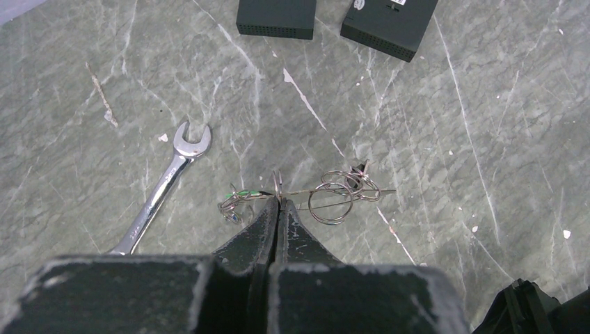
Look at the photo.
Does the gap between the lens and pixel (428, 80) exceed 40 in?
No
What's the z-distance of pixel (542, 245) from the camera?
Approximately 13.8 in
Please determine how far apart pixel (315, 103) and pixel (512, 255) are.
Approximately 11.7 in
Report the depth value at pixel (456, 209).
Approximately 14.1 in
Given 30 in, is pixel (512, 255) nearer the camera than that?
Yes
